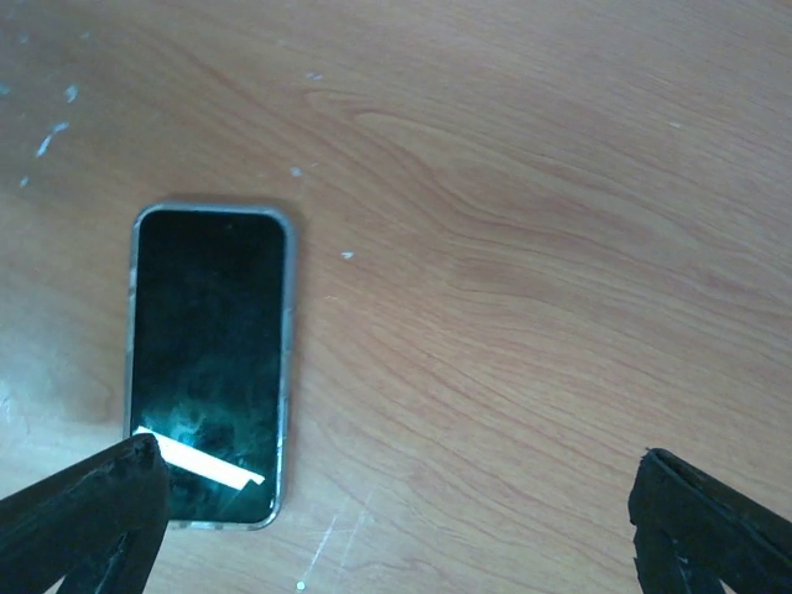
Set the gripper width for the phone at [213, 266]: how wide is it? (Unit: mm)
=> Approximately 76 mm.
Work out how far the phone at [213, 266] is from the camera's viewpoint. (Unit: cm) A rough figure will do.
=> About 23 cm.
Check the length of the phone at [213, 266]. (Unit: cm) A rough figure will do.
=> It's 15 cm long.
